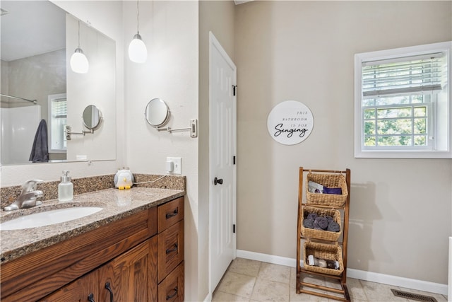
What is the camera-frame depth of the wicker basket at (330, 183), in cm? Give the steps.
Edges: (305, 189), (347, 189)
Actual span across the view ~ 35.8 cm
Span in pixels = 347 - 305 = 42 px
Focal length ~ 200 px
Depth = focal length * actual span / span in pixels = 200 * 35.8 / 42 = 170.5 cm
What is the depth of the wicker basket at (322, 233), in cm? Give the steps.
Edges: (299, 223), (341, 223)
Actual span across the view ~ 36.4 cm
Span in pixels = 341 - 299 = 42 px
Depth = focal length * actual span / span in pixels = 200 * 36.4 / 42 = 173.3 cm
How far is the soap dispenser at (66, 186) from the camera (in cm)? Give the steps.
Edges: (65, 170), (65, 201)
Actual span across the view ~ 17.9 cm
Span in pixels = 201 - 170 = 31 px
Depth = focal length * actual span / span in pixels = 200 * 17.9 / 31 = 115.5 cm
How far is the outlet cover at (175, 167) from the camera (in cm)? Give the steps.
Edges: (174, 157), (174, 174)
Actual span across the view ~ 12.6 cm
Span in pixels = 174 - 157 = 17 px
Depth = focal length * actual span / span in pixels = 200 * 12.6 / 17 = 148.2 cm
